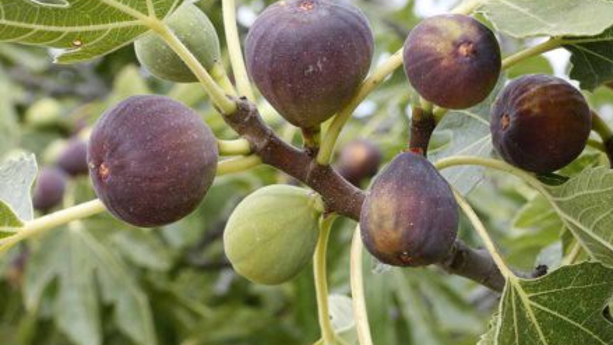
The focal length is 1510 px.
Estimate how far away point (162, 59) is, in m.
0.610
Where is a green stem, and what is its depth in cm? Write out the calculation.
Location: (323, 280)
Edges: (321, 218), (326, 342)
Span in the image = √((326 − 321)² + (342 − 218)²) = 124 px
True span ≈ 5.1 cm
Depth = focal length × true span ÷ span in the image = 1510 × 5.1 ÷ 124 = 62.1 cm
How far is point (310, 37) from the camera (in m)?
0.551
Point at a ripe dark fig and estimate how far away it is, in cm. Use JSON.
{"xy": [309, 56], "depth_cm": 55.0}
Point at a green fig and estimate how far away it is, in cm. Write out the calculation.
Location: (272, 233)
Edges: (239, 274), (307, 190)
Span in the image = √((307 − 239)² + (274 − 190)²) = 108 px
True span ≈ 4.2 cm
Depth = focal length × true span ÷ span in the image = 1510 × 4.2 ÷ 108 = 58.7 cm
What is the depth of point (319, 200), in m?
0.597
